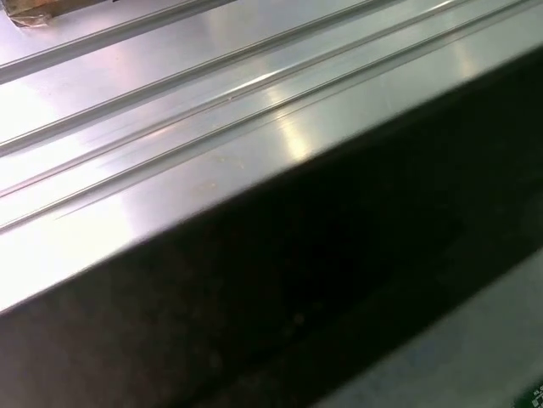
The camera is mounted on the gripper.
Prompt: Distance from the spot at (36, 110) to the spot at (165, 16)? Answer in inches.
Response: 3.6 inches

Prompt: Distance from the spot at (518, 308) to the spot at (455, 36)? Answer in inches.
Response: 7.1 inches

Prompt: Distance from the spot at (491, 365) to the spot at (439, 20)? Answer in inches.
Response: 8.7 inches

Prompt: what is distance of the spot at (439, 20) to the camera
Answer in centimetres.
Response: 23.1 centimetres

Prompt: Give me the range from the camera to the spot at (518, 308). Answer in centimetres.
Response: 18.8 centimetres

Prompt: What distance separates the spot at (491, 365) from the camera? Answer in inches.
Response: 7.1 inches

